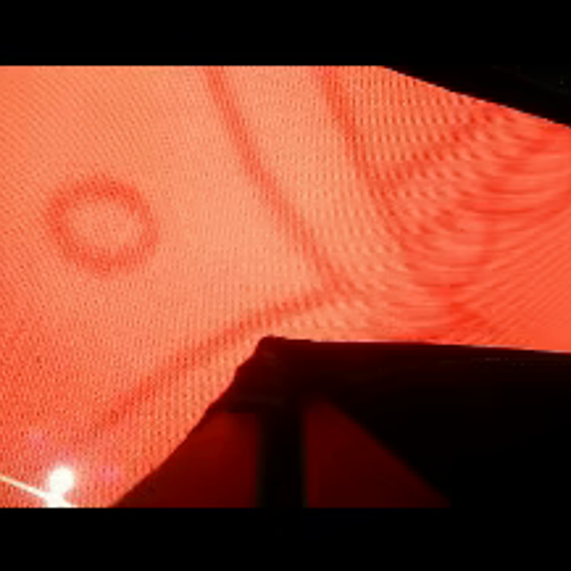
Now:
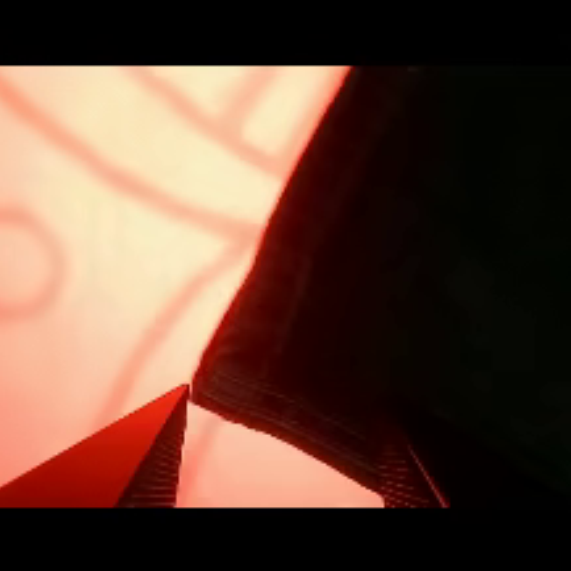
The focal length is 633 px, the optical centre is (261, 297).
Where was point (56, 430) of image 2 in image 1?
out of view
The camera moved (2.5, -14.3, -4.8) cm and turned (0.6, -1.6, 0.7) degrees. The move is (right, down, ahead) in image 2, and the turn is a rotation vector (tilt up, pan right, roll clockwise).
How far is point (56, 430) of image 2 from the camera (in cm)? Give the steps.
Match in image 1: out of view, so can't triangulate
Estimated depth: about 20.7 cm
